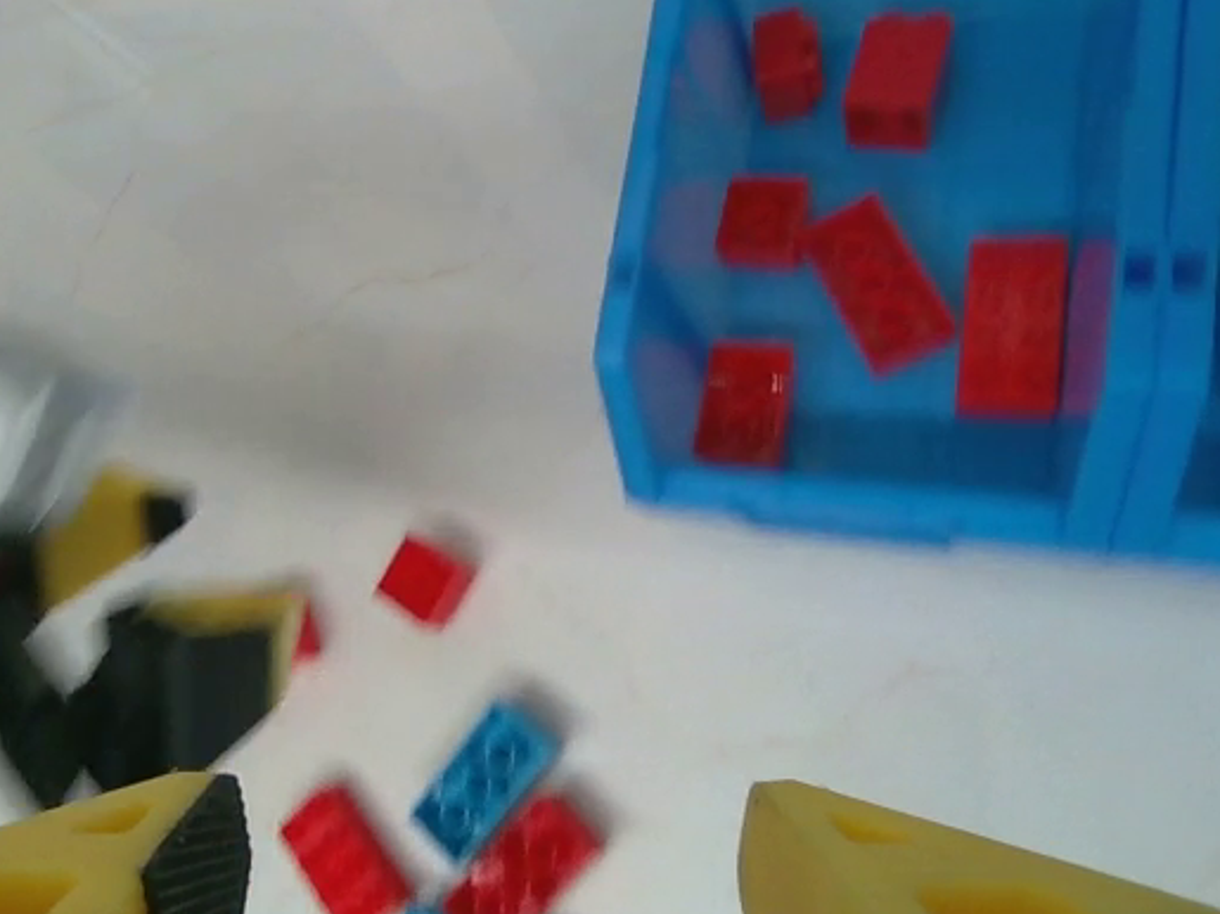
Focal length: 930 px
Trimming a strip off just one side edge, which side, left or right, would you crop to cut out the blue lego at (510,751) but keep the red lego at (899,320)?
=> left
If the wrist camera were aimed at the red lego at (899,320), which way should it pan to aim at the blue lego at (510,751), left or right?
=> left
